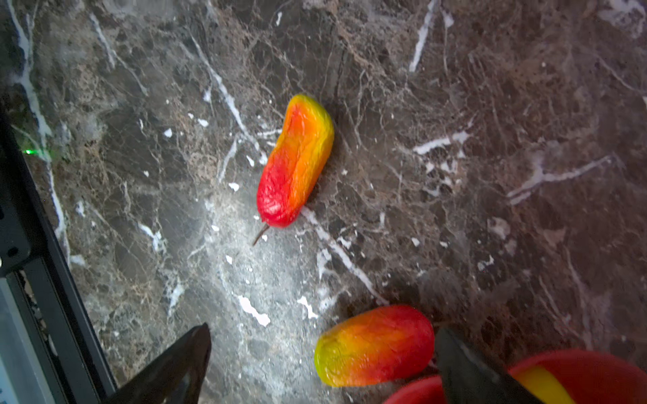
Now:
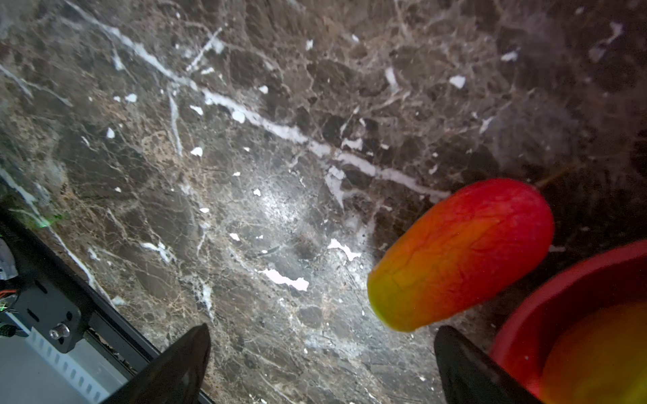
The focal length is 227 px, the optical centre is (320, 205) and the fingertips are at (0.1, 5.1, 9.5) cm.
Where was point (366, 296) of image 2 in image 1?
[308, 349]
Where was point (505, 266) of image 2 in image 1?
[402, 365]
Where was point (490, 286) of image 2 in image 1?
[391, 374]
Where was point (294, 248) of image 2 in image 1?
[271, 290]
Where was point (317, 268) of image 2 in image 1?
[282, 313]
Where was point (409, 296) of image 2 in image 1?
[343, 362]
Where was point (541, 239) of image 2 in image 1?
[425, 357]
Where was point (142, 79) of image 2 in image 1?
[219, 117]
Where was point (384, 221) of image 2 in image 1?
[342, 301]
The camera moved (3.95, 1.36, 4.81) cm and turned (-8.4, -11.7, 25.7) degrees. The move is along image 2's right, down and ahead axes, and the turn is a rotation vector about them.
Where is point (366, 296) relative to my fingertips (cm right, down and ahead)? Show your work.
Match in image 1: (308, 349)
Lens distortion: small, but non-square pixels can throw off triangulation
Depth by eye ≈ 13.6 cm
Right of the camera ≈ 2.8 cm
Down from the camera ≈ 5.1 cm
Offset = (right, down, depth) - fingertips = (2.8, 5.1, 13.6) - (0.1, 5.1, 9.5) = (2.7, 0.0, 4.1) cm
Is that point where the fingertips would close? no
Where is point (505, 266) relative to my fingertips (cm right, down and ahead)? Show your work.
Match in image 1: (402, 365)
Lens distortion: small
Without the rotation = (402, 365) rotated by (8.4, 11.7, -25.7) degrees = (509, 275)
Disparity in y = 275 - 266 = 9 px, too small to triangulate
Depth by eye ≈ 8.4 cm
Right of the camera ≈ 6.9 cm
Down from the camera ≈ 2.1 cm
Offset = (right, down, depth) - fingertips = (6.9, 2.1, 8.4) - (0.1, 5.1, 9.5) = (6.8, -3.0, -1.1) cm
Is that point where the fingertips would close? no
